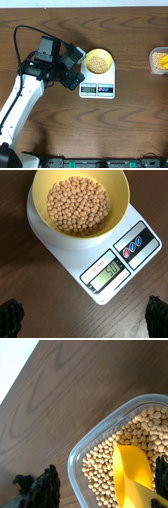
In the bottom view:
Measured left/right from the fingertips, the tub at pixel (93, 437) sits 1.0 centimeters left.
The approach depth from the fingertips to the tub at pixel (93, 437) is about 8.3 centimeters.
